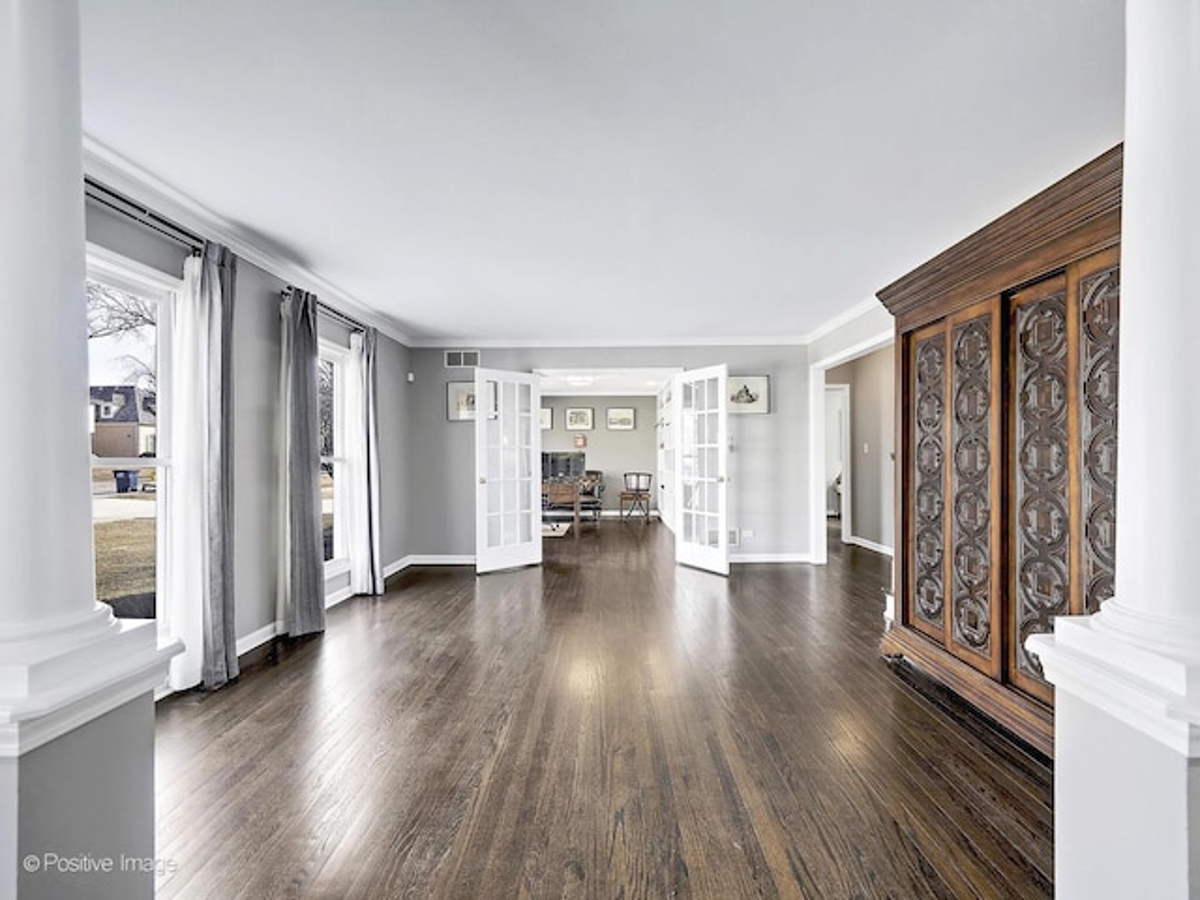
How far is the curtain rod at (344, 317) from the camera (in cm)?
451.8
